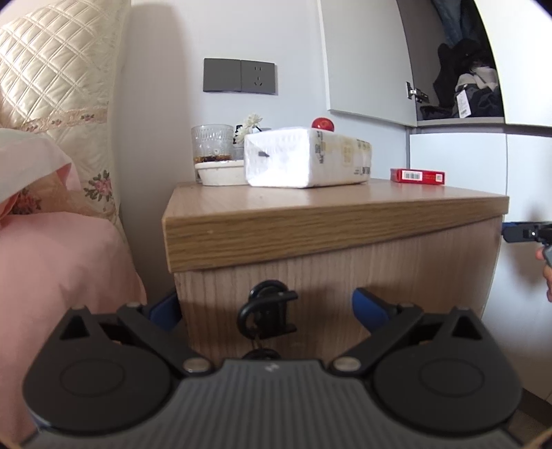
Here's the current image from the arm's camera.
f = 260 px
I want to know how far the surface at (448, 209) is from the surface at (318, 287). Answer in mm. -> 129
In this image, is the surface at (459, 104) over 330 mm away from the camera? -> yes
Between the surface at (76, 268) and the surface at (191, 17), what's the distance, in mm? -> 601
